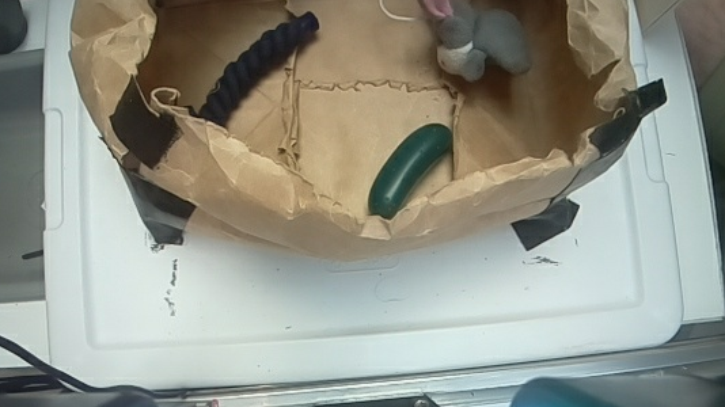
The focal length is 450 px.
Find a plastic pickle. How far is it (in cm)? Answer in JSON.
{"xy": [409, 170], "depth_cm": 26.6}
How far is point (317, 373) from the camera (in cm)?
27.7
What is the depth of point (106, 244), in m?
0.287
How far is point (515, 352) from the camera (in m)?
0.275
